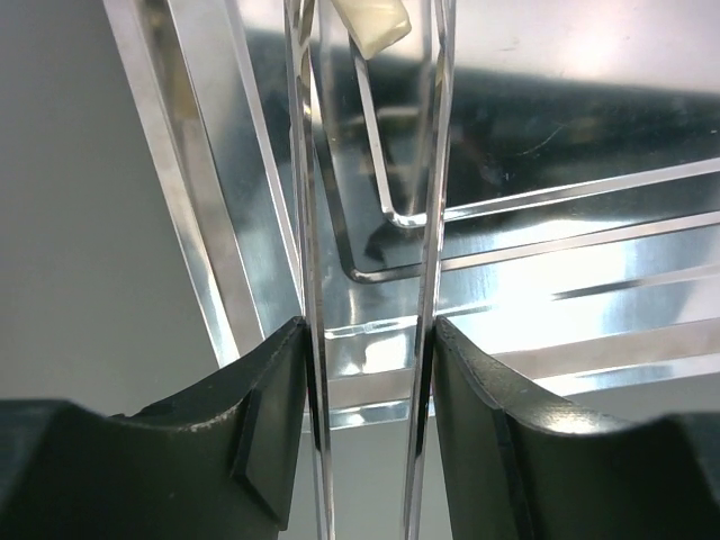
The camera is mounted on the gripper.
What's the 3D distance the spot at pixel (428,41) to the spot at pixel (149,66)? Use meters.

0.106 meters

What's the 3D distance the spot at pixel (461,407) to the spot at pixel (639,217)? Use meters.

0.133 meters

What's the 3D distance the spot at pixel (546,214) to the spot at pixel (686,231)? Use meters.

0.058 meters

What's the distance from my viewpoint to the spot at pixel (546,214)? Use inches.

7.1 inches

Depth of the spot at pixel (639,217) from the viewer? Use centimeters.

17.9 centimeters

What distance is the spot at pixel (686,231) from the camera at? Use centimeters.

17.9 centimeters

